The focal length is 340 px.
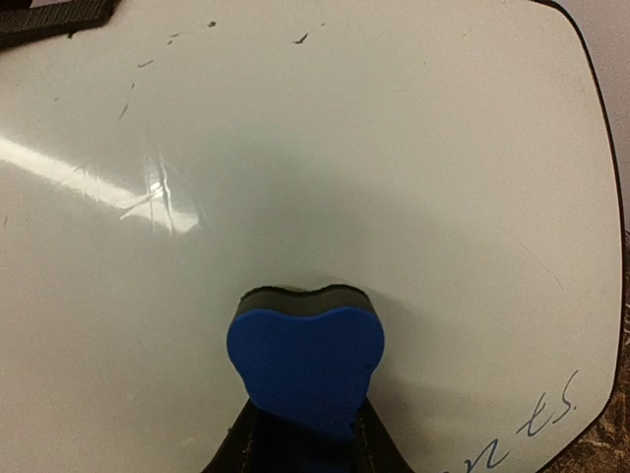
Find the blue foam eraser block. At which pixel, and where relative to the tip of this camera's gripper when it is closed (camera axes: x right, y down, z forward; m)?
(305, 361), offset (-0.001, -0.022, -0.015)

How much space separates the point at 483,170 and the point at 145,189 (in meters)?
0.124

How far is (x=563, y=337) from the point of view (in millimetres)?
139

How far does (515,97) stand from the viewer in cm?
12.4

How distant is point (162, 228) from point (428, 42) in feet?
0.395

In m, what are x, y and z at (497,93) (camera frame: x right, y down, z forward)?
(0.083, -0.063, 0.122)

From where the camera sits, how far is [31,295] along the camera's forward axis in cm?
8.7

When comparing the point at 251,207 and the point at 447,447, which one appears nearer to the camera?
the point at 251,207

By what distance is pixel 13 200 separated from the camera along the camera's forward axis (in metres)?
0.085

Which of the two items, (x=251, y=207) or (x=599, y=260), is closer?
(x=251, y=207)

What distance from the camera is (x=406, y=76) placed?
0.366 ft

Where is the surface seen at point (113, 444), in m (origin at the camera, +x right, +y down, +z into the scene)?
(-0.072, 0.078, 0.095)

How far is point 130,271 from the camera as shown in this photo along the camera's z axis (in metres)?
0.095

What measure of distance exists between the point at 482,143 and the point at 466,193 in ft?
0.077

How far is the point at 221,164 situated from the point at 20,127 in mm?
77

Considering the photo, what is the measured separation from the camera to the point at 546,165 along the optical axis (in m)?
0.130

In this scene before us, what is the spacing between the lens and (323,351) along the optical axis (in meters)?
0.078

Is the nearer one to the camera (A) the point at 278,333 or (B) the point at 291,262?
(A) the point at 278,333
